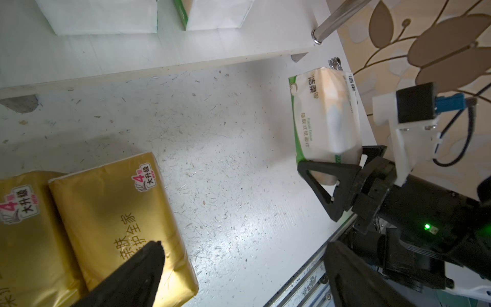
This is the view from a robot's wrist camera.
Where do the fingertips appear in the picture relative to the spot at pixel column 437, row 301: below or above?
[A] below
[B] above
[B] above
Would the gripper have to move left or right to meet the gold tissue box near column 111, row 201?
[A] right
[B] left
[B] left
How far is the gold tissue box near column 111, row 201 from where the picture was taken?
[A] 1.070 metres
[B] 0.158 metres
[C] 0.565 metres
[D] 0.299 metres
[B] 0.158 metres
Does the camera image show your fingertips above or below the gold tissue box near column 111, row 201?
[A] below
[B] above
[A] below
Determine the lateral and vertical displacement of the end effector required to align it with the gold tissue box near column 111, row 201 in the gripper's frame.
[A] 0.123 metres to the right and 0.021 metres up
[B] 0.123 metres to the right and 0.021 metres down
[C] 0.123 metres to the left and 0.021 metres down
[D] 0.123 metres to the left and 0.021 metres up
[C] 0.123 metres to the left and 0.021 metres down
